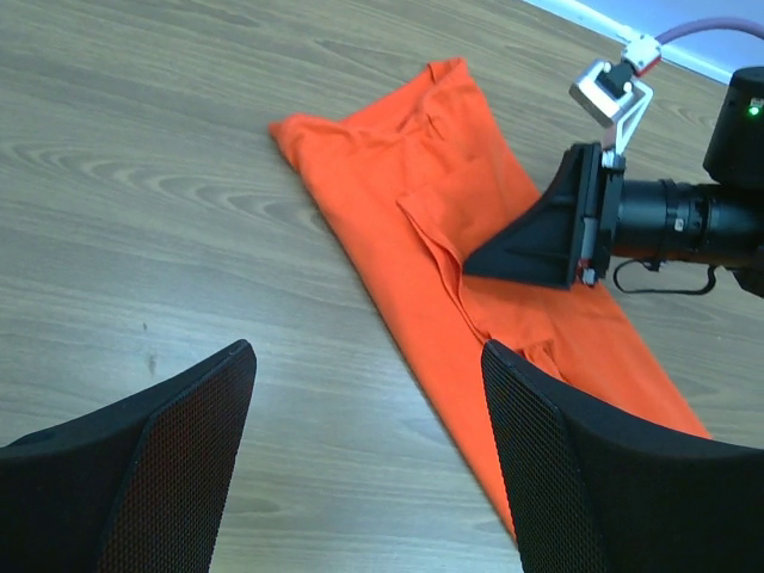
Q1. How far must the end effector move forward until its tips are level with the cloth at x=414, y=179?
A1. Roughly 0.253 m ahead of the tips.

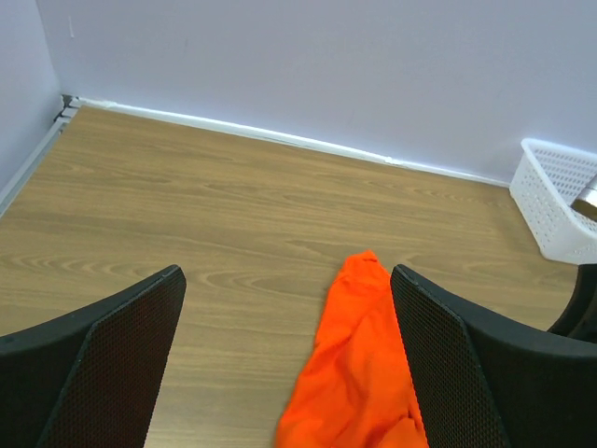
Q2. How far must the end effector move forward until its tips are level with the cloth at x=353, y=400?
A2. Roughly 0.025 m ahead of the tips.

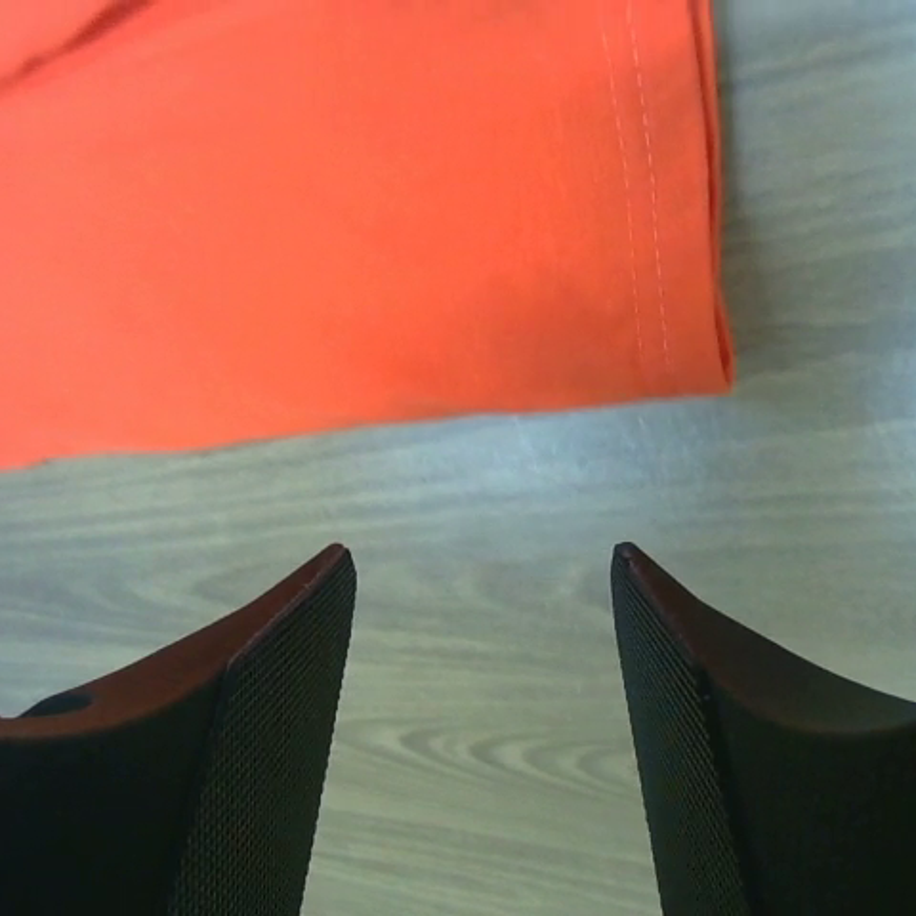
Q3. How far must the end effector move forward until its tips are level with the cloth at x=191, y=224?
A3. Roughly 0.117 m ahead of the tips.

